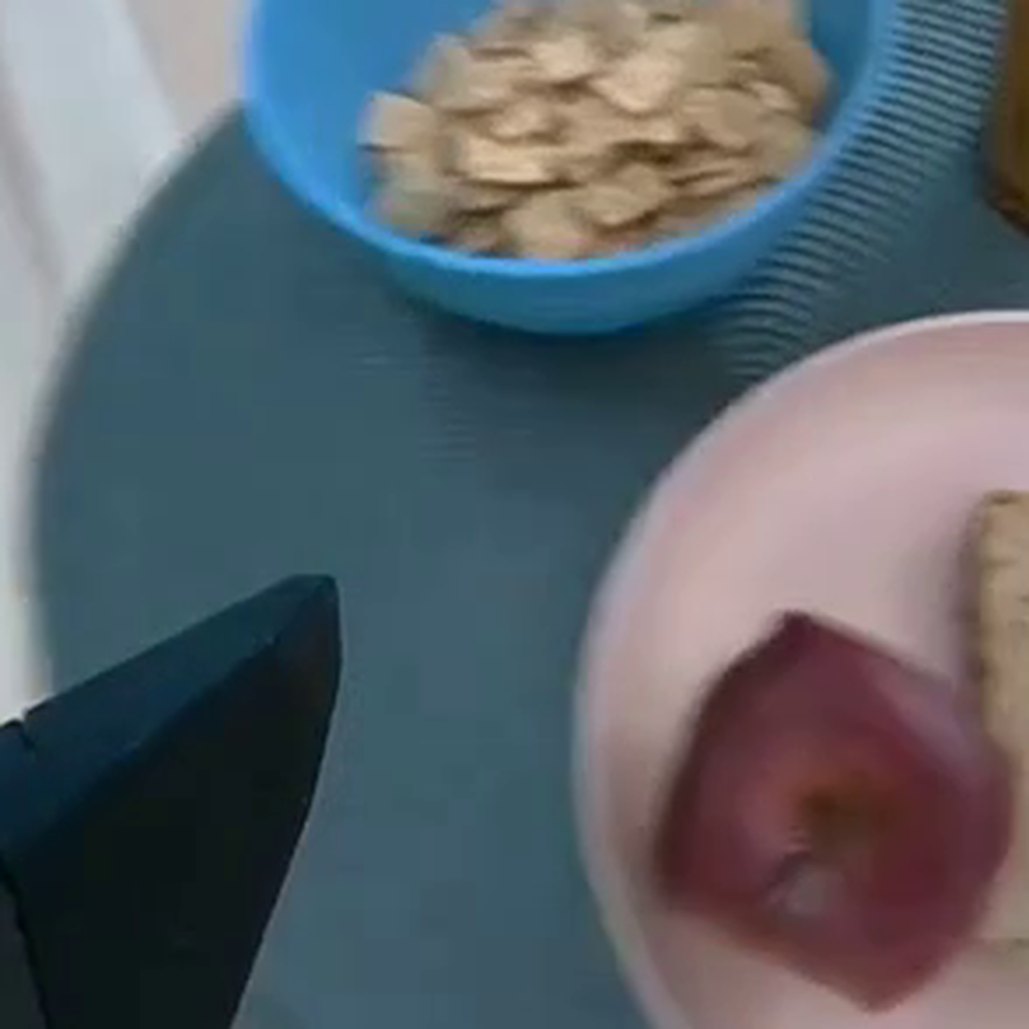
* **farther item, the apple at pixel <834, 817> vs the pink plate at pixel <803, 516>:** the pink plate
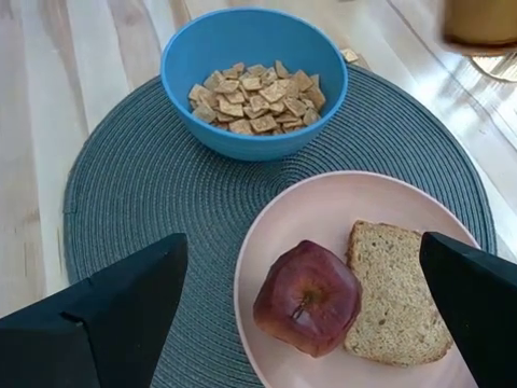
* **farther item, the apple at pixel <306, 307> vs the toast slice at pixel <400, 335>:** the toast slice
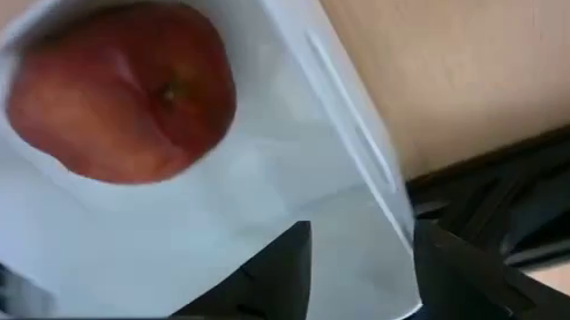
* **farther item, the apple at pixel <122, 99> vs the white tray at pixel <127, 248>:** the white tray
